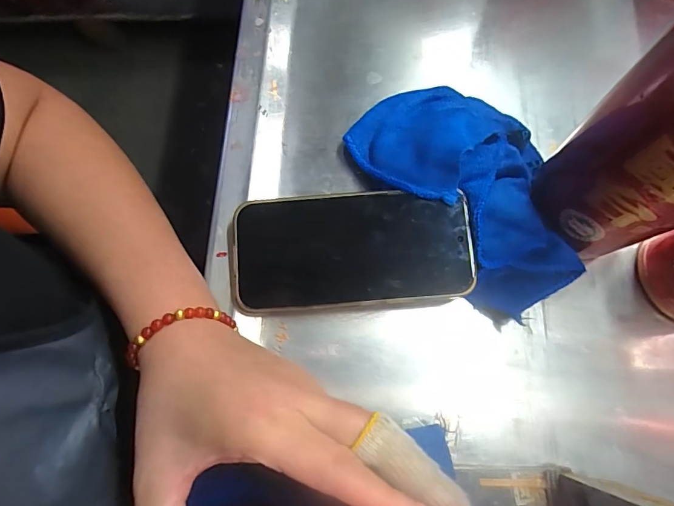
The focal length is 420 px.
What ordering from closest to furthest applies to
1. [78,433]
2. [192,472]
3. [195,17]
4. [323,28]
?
[192,472] < [78,433] < [323,28] < [195,17]

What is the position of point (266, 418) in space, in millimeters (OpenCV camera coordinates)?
(-30, 72, 185)

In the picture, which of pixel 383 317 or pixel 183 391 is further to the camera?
pixel 383 317

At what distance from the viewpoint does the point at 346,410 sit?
0.657 feet

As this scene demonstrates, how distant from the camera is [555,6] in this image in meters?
0.37

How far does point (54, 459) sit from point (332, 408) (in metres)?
0.13

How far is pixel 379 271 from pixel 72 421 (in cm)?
18.7

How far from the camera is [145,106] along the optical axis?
1101 millimetres

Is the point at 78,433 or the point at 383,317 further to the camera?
the point at 383,317

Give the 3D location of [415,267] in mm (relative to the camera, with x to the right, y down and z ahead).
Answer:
(53, 10, 280)

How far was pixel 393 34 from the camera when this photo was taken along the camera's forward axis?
1.158 feet

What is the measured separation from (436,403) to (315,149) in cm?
20.4

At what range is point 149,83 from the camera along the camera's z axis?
43.33 inches

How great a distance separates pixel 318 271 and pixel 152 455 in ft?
0.46

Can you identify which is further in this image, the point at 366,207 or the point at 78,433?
the point at 366,207

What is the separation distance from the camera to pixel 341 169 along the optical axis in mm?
327

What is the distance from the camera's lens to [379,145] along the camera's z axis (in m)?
0.31

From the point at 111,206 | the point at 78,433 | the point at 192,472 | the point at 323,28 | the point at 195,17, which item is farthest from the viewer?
the point at 195,17

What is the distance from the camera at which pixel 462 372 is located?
289 millimetres

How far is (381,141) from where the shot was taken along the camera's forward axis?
0.31m

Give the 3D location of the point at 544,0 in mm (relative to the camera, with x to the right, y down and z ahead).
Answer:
(186, -225, 372)

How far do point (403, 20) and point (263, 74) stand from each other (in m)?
0.13
